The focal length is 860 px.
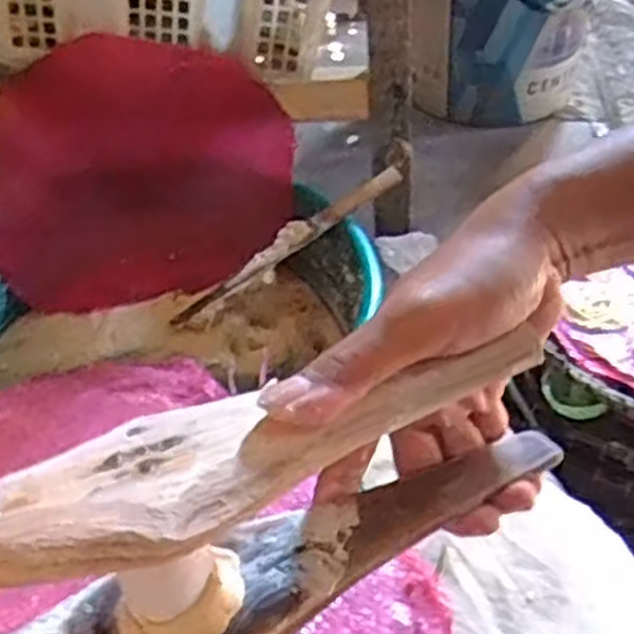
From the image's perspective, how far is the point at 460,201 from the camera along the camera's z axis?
4.042ft

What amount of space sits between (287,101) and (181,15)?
0.470 ft

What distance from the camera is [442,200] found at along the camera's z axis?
1.221 meters

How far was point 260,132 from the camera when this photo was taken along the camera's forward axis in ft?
2.985

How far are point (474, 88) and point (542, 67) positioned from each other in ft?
0.355

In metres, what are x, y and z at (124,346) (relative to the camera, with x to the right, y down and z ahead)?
(-0.193, 0.029, 0.877)

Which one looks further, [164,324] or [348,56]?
[348,56]

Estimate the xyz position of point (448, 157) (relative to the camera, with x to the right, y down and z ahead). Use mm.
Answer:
(223, -270, 1447)

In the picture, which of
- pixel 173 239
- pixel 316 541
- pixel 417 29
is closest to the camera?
pixel 316 541

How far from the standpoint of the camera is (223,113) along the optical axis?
89.1 cm

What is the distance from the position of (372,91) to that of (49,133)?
33.4cm

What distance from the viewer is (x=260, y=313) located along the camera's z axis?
35.76 inches

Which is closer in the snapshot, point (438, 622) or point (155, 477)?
point (155, 477)

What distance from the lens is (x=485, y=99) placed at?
1.343 metres

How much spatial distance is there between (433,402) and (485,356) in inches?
1.02

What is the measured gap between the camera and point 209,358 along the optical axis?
86.9cm

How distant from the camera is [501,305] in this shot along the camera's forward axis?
31.4 centimetres

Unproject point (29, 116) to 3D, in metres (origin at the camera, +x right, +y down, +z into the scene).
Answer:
(-0.291, -0.204, 0.873)

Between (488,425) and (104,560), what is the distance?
185 millimetres

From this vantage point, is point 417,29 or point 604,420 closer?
point 604,420

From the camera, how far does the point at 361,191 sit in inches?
34.43

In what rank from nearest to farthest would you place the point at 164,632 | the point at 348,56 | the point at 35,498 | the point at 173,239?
the point at 35,498
the point at 164,632
the point at 173,239
the point at 348,56

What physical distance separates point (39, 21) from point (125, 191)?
0.188 meters
